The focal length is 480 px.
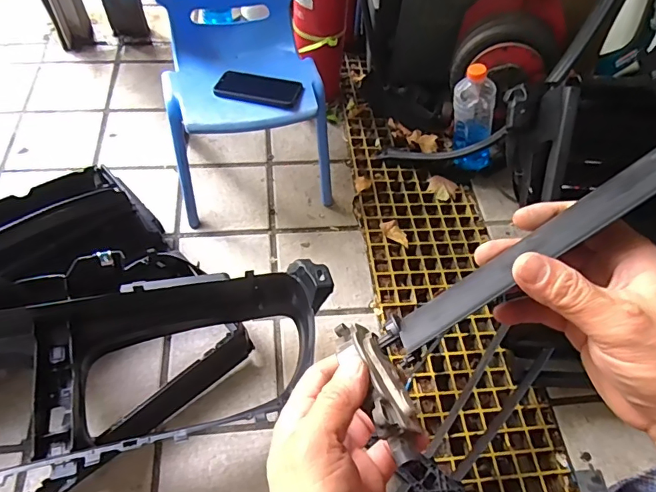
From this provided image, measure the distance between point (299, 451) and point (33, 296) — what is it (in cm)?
61.0

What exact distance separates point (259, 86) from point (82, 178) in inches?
16.13

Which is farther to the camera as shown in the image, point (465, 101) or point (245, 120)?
point (465, 101)

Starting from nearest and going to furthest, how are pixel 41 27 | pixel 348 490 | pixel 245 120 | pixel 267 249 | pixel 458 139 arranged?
pixel 348 490
pixel 245 120
pixel 267 249
pixel 458 139
pixel 41 27

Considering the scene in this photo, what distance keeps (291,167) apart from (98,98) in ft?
1.953

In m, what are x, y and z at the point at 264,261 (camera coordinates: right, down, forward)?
(-0.140, 0.034, 1.051)

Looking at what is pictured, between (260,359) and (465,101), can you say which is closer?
(260,359)

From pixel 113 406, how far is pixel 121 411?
0.017 metres

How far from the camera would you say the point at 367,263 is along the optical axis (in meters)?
1.075

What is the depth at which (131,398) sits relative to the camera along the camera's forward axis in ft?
2.850

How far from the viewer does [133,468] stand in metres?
0.805

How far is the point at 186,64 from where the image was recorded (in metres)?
0.996

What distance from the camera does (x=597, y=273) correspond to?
30.4 centimetres

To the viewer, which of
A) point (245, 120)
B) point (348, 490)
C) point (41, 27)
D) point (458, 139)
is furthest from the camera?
point (41, 27)

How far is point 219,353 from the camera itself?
0.832m

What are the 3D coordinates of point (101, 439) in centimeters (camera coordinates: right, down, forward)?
(-35.0, 29.9, 73.7)

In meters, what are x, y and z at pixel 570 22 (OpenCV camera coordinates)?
(0.609, -0.562, 1.201)

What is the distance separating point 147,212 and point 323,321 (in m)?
0.439

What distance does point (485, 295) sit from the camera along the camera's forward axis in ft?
0.977

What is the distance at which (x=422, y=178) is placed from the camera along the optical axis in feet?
4.090

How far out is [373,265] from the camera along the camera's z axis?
3.524ft

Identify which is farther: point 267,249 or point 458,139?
point 458,139

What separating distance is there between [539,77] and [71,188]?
1044 millimetres
